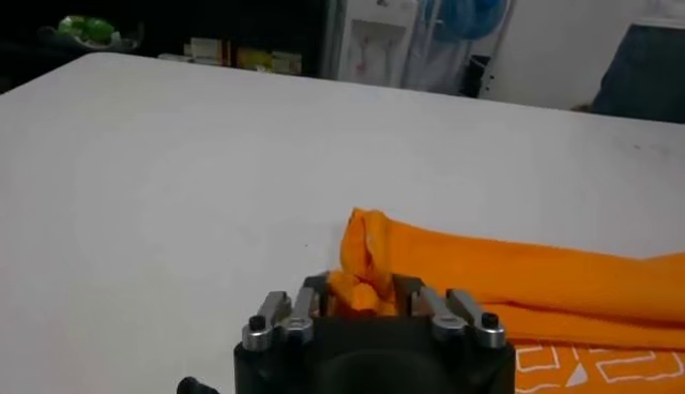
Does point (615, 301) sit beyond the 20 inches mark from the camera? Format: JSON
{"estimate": false}
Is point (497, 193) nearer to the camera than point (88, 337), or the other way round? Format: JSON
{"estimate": "point (88, 337)"}
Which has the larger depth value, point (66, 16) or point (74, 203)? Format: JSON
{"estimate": "point (66, 16)"}
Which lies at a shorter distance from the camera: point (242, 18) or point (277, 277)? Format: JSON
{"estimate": "point (277, 277)"}
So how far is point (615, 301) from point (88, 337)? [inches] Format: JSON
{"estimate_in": 12.8}
